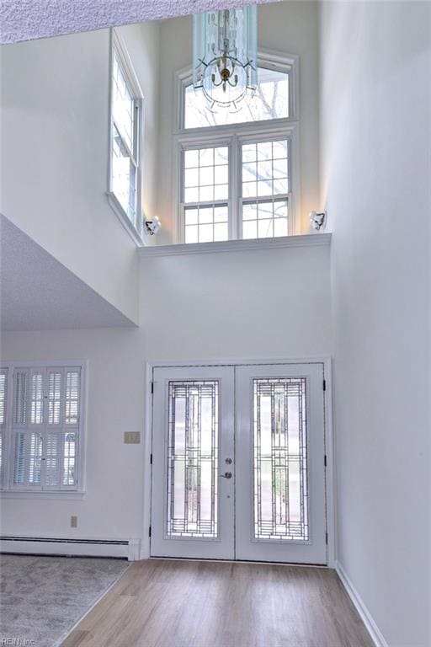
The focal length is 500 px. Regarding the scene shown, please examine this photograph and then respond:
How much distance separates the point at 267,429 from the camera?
4914 millimetres

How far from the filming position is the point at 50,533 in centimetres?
504

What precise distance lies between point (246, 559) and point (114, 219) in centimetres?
341

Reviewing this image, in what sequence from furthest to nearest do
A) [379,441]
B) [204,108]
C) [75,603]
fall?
[204,108] > [75,603] > [379,441]

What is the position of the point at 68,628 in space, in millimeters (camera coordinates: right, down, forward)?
(-987, 2046, 3373)

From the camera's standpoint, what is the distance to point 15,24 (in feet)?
4.22

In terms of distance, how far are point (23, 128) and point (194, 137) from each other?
12.4ft

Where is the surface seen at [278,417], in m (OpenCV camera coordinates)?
(0.62, 0.92, 4.93)

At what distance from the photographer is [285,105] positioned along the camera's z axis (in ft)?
20.3

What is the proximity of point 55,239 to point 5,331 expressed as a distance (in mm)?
2662

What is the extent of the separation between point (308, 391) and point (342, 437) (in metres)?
0.64

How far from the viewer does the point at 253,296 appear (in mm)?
5156

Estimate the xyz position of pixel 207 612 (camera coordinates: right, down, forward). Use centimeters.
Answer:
(-6, 210, 365)

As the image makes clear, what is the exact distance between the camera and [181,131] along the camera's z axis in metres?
6.32

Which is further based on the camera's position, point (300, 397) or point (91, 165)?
point (300, 397)

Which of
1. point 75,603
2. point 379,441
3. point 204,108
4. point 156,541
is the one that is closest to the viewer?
point 379,441

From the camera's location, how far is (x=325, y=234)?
16.7ft

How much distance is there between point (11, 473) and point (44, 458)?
1.23 feet

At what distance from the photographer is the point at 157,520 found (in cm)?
494

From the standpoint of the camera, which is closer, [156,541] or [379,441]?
[379,441]

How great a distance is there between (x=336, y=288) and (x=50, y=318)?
2.77 metres

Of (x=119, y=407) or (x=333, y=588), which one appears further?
(x=119, y=407)

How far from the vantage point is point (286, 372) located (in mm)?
4969
